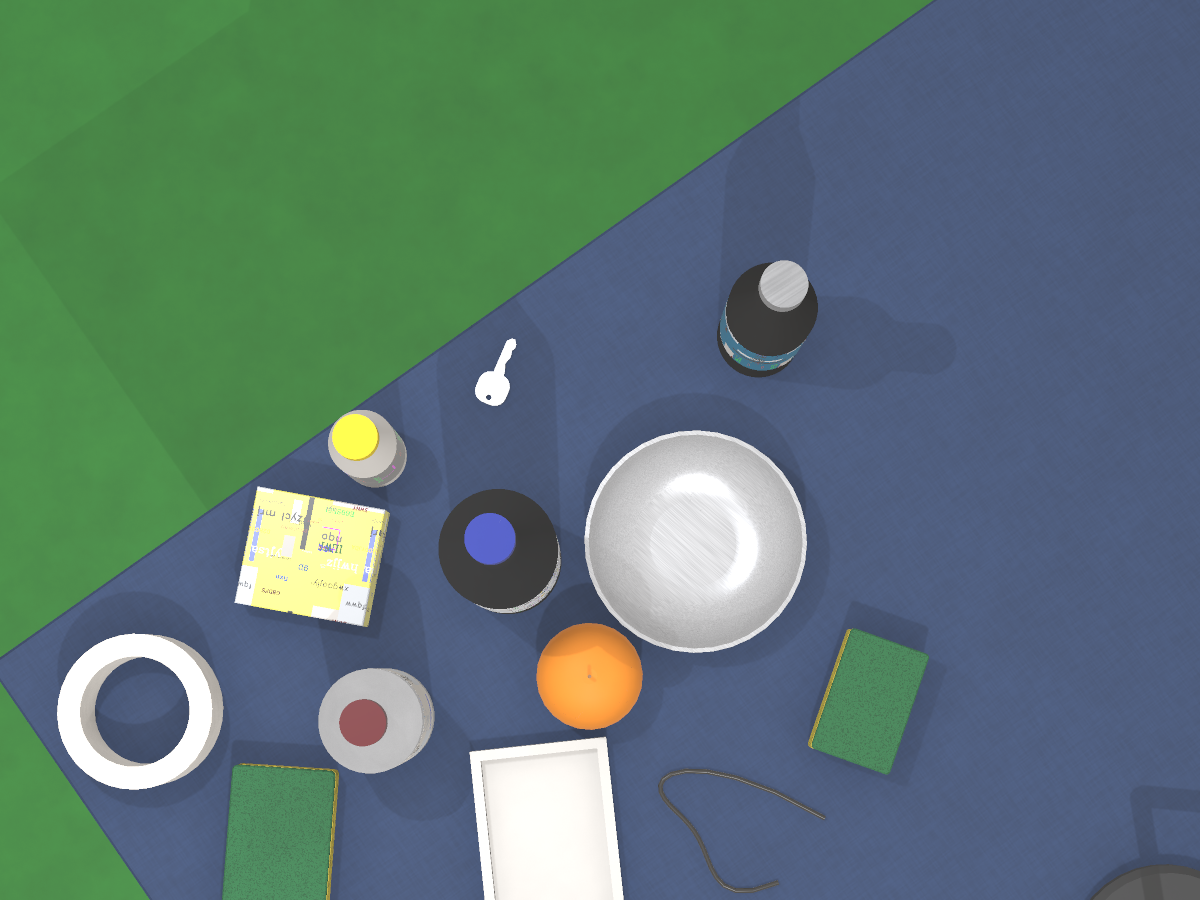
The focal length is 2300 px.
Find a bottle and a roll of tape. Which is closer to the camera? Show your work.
Bottle: at (500, 551), depth ≈ 135.4 cm
Roll of tape: at (85, 727), depth ≈ 160.5 cm
Depths: 135.4 < 160.5
Closer: bottle
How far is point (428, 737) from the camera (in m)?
1.622
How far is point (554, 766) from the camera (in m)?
1.638
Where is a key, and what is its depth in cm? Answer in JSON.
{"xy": [496, 379], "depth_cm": 166.3}
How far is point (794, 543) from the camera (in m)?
1.627
